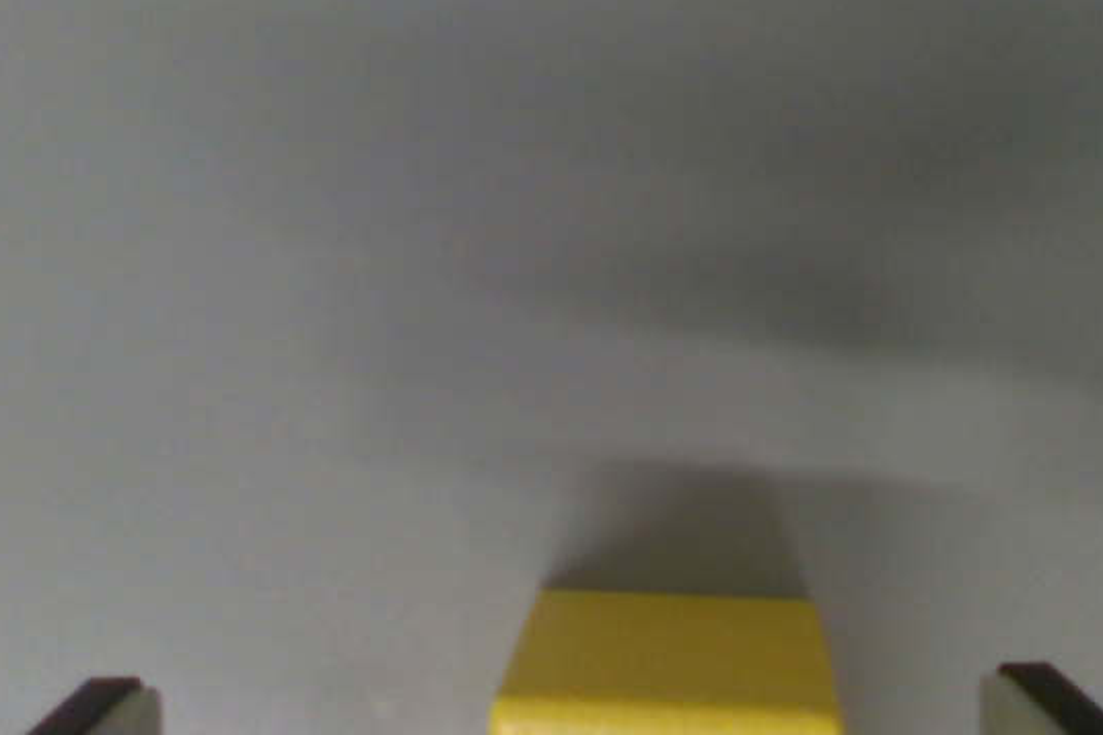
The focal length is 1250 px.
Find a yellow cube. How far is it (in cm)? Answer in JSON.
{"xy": [606, 663], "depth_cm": 16.9}
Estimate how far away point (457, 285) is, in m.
0.199
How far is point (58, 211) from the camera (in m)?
0.204
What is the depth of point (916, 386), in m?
0.194
